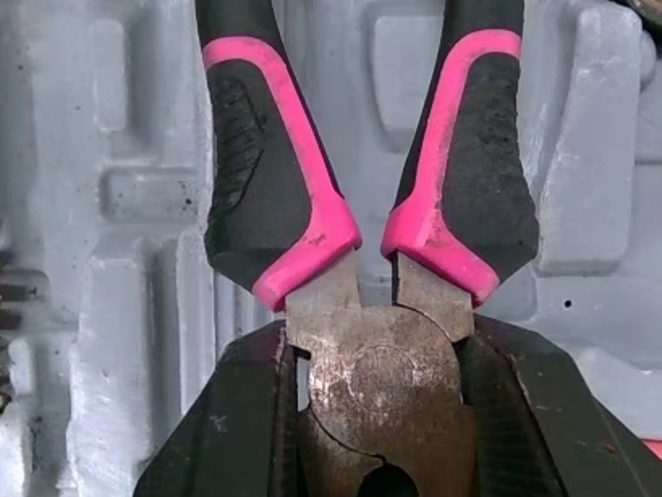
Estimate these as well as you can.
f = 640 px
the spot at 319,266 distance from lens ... 9.1 centimetres
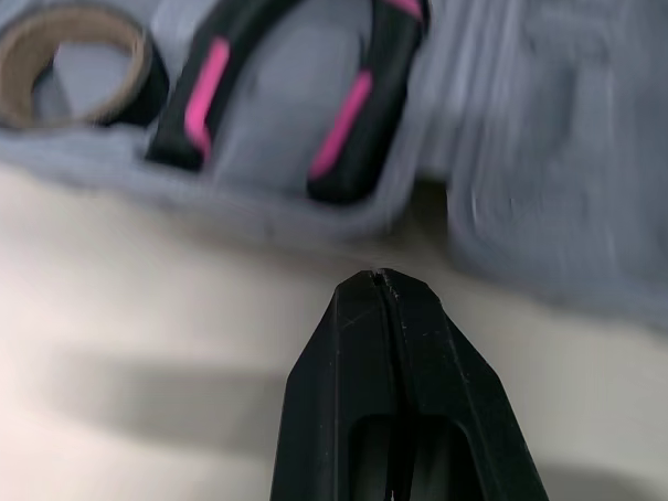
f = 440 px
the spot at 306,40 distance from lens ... 12.5 centimetres
